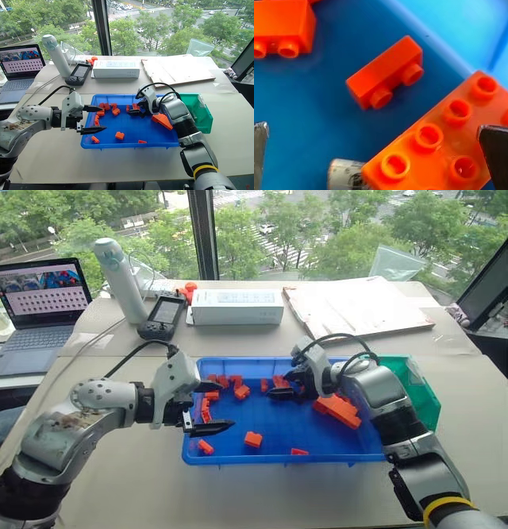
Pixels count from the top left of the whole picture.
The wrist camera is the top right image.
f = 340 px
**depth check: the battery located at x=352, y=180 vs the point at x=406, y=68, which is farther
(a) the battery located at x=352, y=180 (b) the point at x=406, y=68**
(b)

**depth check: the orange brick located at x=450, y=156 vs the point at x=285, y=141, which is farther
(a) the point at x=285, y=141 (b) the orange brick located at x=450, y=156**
(a)

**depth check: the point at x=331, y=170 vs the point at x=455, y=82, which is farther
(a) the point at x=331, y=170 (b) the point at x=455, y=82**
(b)

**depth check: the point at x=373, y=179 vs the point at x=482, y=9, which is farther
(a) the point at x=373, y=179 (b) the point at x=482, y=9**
(b)

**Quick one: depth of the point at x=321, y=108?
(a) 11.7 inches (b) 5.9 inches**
(b)

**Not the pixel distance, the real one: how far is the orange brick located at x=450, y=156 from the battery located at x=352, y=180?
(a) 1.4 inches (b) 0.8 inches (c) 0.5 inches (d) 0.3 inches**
(a)

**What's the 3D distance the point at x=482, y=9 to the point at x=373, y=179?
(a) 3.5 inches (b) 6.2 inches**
(a)

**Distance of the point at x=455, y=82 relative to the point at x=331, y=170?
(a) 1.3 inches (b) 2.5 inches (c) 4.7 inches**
(b)

